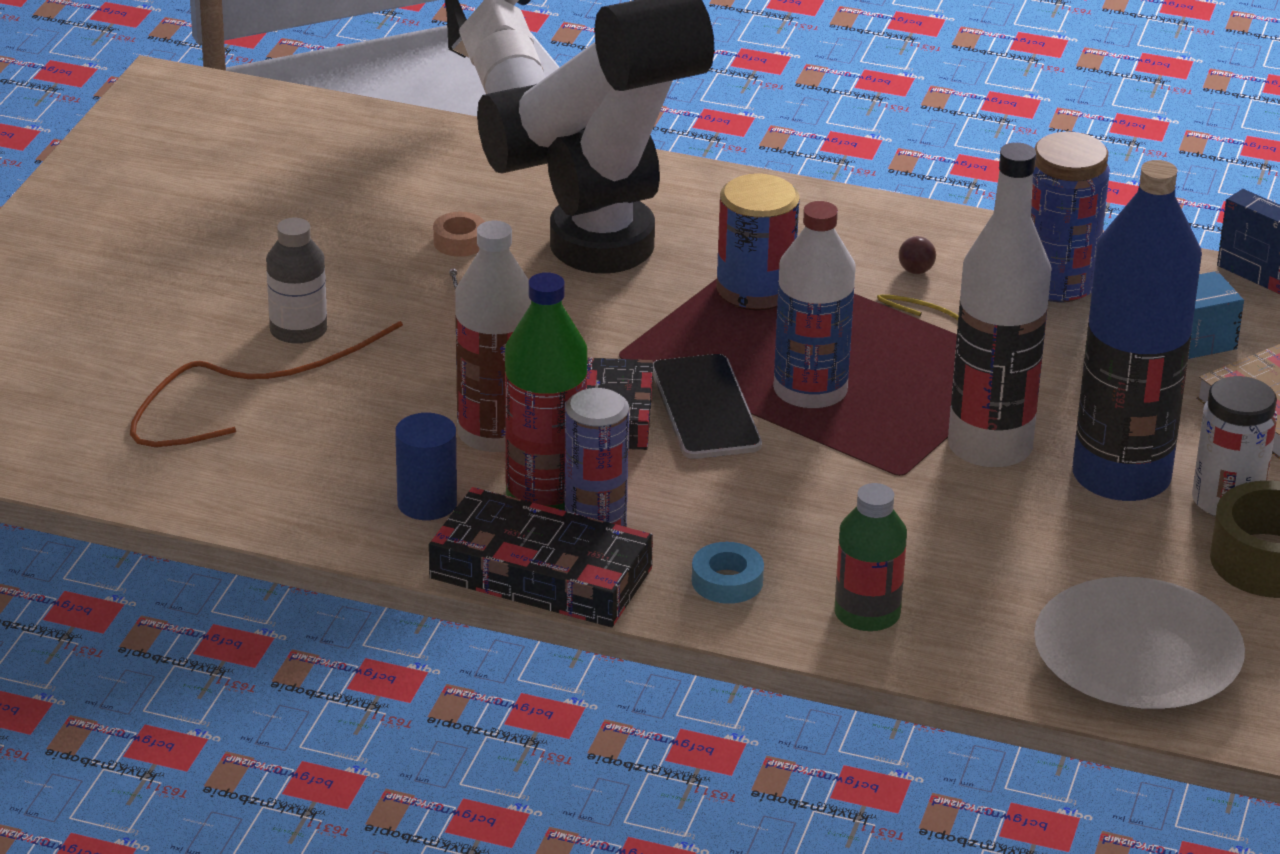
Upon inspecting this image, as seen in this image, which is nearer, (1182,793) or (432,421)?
(432,421)

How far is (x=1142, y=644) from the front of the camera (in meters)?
2.842

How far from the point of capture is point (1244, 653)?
2806 millimetres

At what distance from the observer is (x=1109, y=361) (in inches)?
115.63

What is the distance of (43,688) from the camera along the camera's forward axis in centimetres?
403.3

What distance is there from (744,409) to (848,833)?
0.903 meters

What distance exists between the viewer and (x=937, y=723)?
2.795 metres

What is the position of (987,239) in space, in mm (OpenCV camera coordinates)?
(296, -160, 2939)

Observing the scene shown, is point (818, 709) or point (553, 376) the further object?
point (818, 709)

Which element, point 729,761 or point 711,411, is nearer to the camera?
point 711,411

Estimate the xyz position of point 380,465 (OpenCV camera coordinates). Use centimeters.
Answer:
(-22.8, 3.4, 303.3)

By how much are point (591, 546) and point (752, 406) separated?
0.297m

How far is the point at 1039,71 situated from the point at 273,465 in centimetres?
249.0

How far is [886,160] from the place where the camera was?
16.545ft

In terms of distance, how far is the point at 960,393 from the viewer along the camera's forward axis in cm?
302.2

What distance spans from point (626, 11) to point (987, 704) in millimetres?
713

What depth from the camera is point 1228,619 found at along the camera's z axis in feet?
9.323
